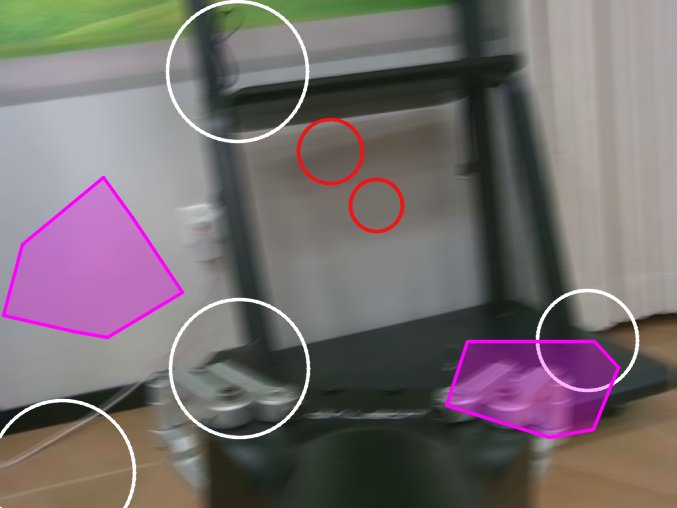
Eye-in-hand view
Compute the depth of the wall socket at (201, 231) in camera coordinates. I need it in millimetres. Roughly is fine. 880
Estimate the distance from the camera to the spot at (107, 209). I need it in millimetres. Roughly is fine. 878
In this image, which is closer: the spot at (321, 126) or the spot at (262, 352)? spot at (262, 352)
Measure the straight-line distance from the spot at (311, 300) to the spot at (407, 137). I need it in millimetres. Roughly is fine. 435
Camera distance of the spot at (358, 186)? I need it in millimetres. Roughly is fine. 944
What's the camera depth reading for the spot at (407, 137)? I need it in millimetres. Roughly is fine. 942
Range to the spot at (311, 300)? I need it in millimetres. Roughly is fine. 968
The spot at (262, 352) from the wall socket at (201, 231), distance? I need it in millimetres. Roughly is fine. 358
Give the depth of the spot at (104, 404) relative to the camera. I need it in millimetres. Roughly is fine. 933
